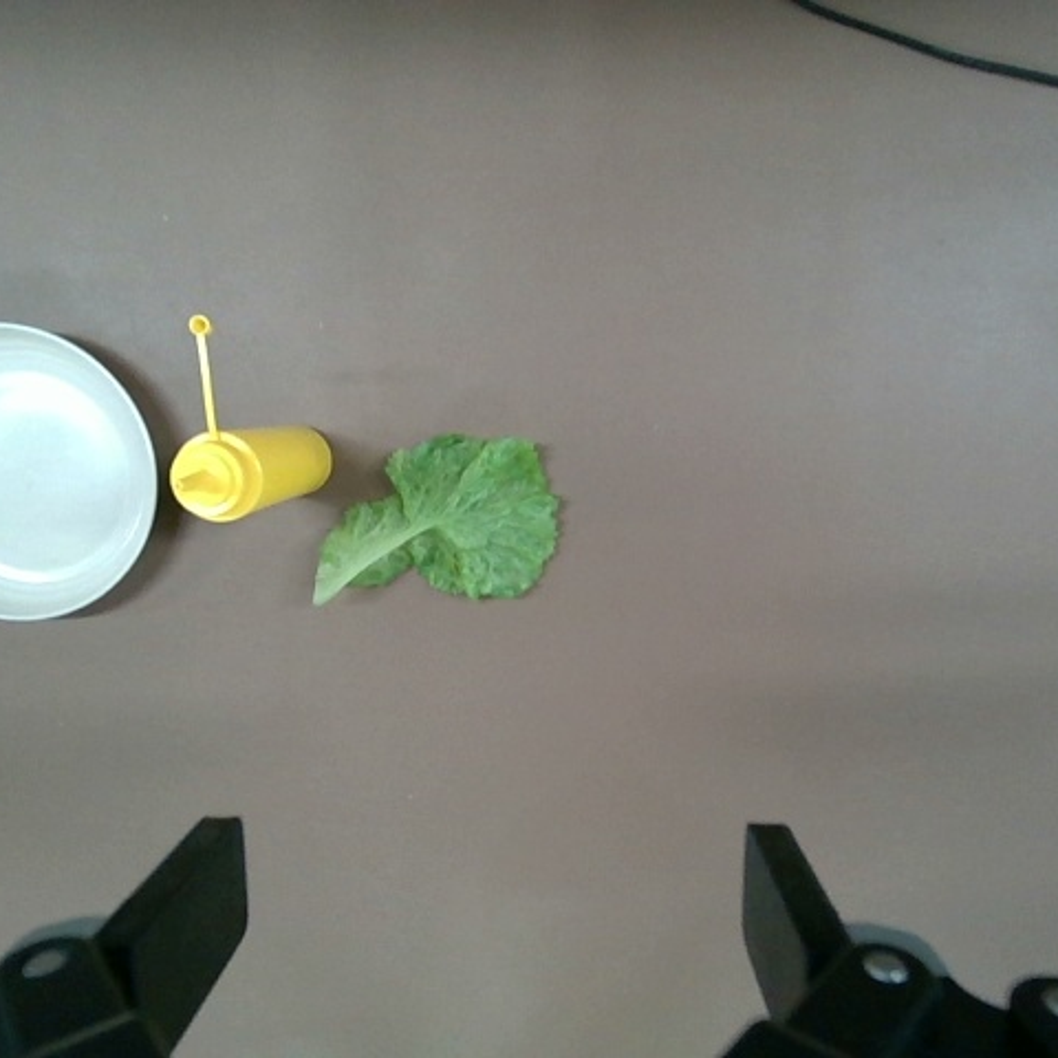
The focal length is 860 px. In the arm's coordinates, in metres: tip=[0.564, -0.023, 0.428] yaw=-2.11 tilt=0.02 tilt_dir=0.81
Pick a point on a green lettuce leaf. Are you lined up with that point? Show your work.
Green lettuce leaf: pixel (472, 512)
Going straight down, the gripper lands at: (549, 551)
Error right in the picture: about -0.051 m
Error up in the picture: about 0.028 m
Picture right, in the arm's axes = (cos(yaw), sin(yaw)) = (cos(-2.11), sin(-2.11)) = (-0.513, -0.858)
Picture up, in the arm's axes = (-sin(yaw), cos(yaw)) = (0.858, -0.513)
Move = error right * picture right + error up * picture up = -0.051 * (-0.513, -0.858) + 0.028 * (0.858, -0.513) = (0.050, 0.029) m
Target = tip + move = (0.564, -0.023) + (0.050, 0.029) = (0.614, 0.006) m
Distance to move = sqrt(0.050^2 + 0.029^2) = 0.058 m
Lined up (within 0.02 m)? 0.058 >= 0.02, so no
